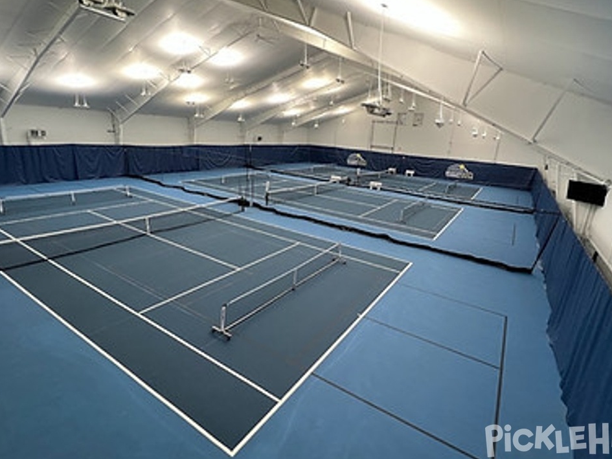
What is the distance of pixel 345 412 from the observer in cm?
533

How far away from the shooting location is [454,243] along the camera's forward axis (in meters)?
13.8

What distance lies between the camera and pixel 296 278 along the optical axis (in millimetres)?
9599

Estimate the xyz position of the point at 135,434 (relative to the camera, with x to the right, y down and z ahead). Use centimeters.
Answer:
(-233, 282, 490)

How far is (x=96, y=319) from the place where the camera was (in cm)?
747

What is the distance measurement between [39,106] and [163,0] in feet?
46.8

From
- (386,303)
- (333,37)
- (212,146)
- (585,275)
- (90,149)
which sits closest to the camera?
(585,275)

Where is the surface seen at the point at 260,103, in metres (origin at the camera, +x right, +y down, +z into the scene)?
(-3.85, -10.86, 28.95)

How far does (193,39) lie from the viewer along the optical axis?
15.8 meters

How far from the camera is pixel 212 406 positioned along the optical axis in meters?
5.38

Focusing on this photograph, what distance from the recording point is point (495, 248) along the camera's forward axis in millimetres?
13326

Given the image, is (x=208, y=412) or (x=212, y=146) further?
(x=212, y=146)

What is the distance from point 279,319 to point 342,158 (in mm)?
33669

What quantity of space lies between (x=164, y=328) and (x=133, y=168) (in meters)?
21.3

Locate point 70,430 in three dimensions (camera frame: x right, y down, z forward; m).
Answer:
(-3.21, 2.76, 4.96)

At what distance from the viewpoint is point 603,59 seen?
370 cm

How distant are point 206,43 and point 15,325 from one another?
14226 mm

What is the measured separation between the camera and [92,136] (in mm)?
24384

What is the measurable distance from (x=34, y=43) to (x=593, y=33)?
18065 millimetres

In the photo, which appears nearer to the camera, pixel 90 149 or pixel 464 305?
pixel 464 305

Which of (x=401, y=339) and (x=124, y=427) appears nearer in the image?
(x=124, y=427)

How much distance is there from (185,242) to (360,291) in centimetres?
664

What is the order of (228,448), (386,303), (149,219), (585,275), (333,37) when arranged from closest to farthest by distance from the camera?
(228,448) < (585,275) < (386,303) < (333,37) < (149,219)
